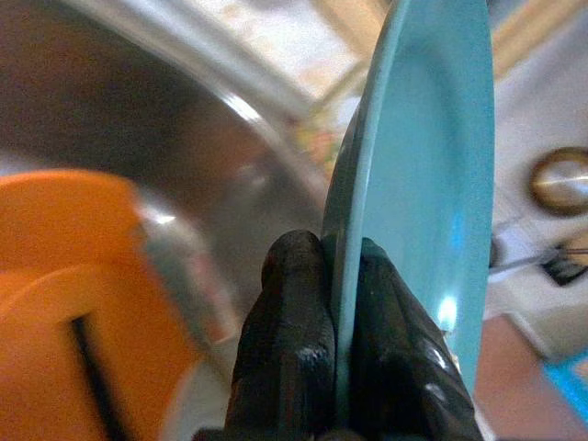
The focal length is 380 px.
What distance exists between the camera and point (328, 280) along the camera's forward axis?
7.3cm

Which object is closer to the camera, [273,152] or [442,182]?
[442,182]

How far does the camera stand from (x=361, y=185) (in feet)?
0.224

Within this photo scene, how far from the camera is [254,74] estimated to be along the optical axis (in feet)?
1.298

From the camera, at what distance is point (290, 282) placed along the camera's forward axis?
0.224 feet

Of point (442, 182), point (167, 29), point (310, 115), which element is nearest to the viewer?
point (442, 182)

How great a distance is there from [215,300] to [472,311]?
0.739 feet

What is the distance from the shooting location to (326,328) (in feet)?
0.203

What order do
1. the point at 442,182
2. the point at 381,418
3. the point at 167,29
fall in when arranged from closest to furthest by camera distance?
1. the point at 381,418
2. the point at 442,182
3. the point at 167,29

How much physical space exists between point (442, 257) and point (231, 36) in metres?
0.306

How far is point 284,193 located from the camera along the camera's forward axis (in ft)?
1.155

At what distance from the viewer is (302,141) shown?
0.400 metres

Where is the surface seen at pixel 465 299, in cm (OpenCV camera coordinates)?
(10.3, 4.6, 22.4)

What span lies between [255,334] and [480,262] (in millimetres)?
206

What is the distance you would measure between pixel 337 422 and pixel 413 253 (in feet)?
0.455

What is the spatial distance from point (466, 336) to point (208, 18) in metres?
0.350

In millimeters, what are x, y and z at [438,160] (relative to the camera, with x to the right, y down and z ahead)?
(75, -33, 194)

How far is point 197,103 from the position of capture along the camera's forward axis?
31.9cm

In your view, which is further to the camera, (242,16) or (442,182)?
(242,16)

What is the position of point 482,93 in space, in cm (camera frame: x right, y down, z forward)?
(9.8, -6.8, 19.3)

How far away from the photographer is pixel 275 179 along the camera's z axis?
13.88 inches

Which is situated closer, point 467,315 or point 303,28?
point 467,315

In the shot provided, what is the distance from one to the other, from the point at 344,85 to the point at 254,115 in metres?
0.115
